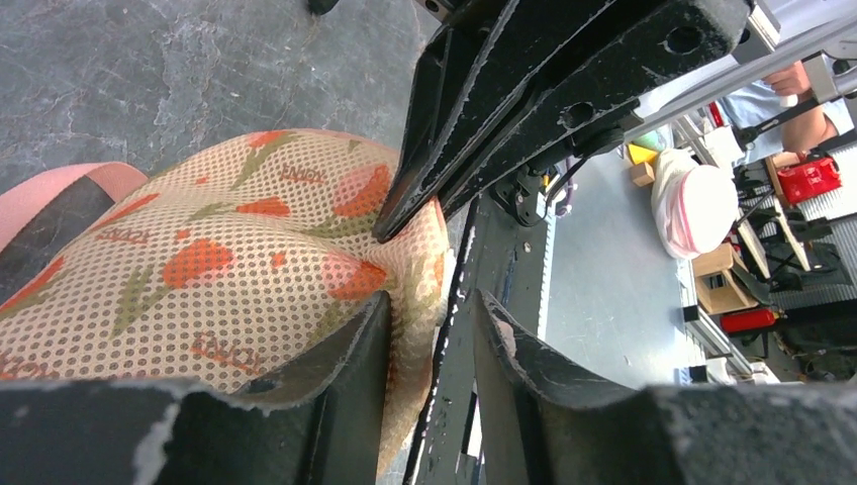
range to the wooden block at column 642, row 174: 802 millimetres
